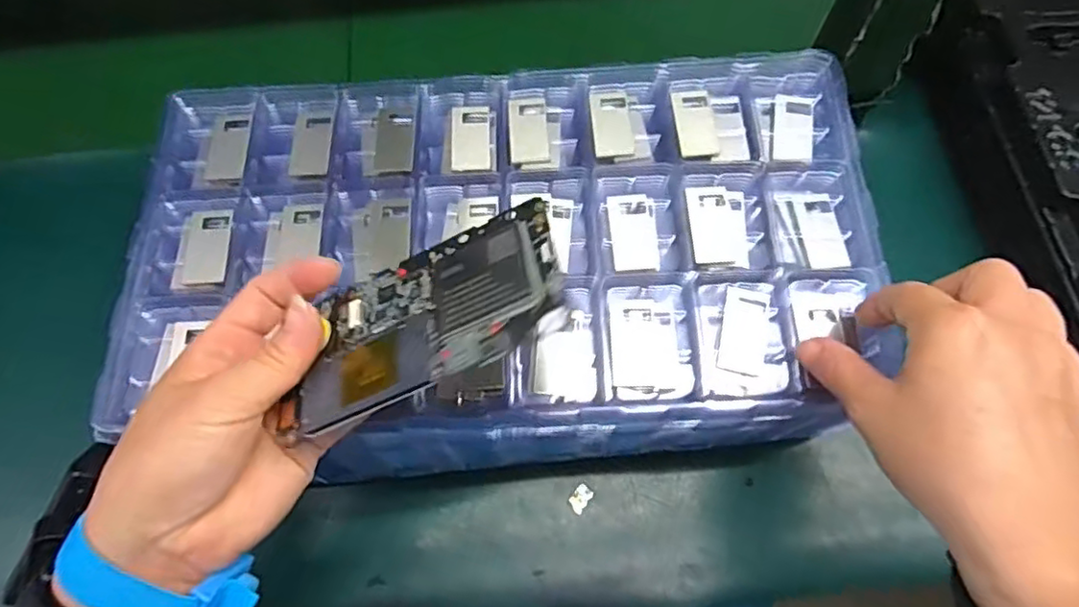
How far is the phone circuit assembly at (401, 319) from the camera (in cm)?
24.5
